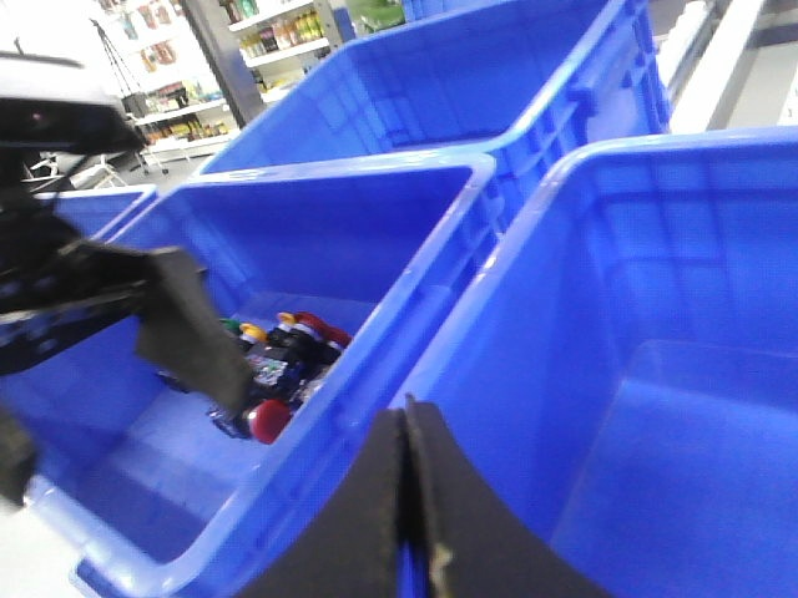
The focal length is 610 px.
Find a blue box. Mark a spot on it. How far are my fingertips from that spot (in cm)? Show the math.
Where the fingertips would meet: pixel (410, 453), depth ≈ 11.7 cm
Blue box: pixel (519, 81), depth ≈ 73.3 cm
Forward = object depth − fingertip depth = 73.3 − 11.7 = 61.6 cm
Right of the fingertips ≈ 14.4 cm
Down from the fingertips ≈ -27.3 cm
Straight-line distance = √(forward² + right² + down²) = √(61.6² + 14.4² + (-27.3)²) = 68.9 cm
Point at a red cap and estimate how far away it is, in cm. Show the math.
Pixel: (267, 420)
Edges: (254, 437), (281, 401)
Size in the image = √((281 − 254)² + (437 − 401)²) = 45 px
Real size ≈ 3.7 cm
Depth = focal length × real size ÷ size in the image = 610 × 3.7 ÷ 45 = 50.2 cm
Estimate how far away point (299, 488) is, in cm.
29.8
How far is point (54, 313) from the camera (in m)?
0.236
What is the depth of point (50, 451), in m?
0.599
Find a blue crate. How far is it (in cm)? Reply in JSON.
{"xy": [611, 370], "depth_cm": 42.3}
